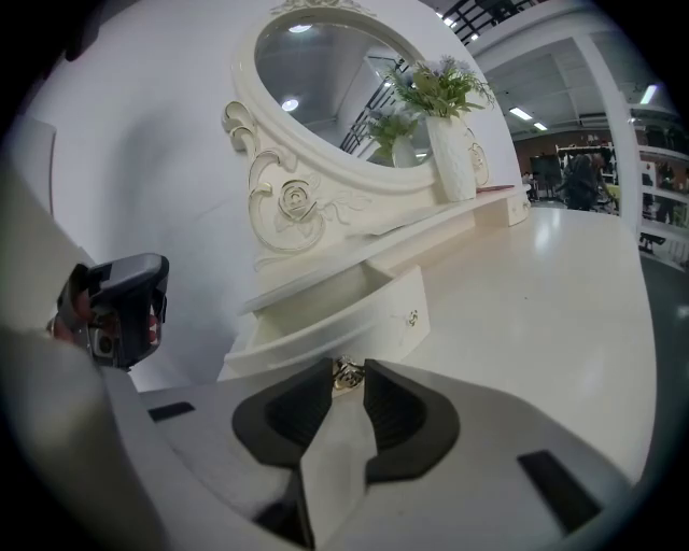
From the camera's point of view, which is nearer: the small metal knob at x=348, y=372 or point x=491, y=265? The small metal knob at x=348, y=372 sits closer.
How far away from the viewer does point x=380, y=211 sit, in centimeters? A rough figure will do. Approximately 30 cm.
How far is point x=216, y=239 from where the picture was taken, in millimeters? It's 261 mm away.
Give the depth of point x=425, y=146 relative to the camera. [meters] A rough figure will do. Looks like 0.32 m.
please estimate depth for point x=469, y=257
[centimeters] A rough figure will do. About 25 cm from the camera.
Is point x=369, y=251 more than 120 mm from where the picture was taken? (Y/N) Y.
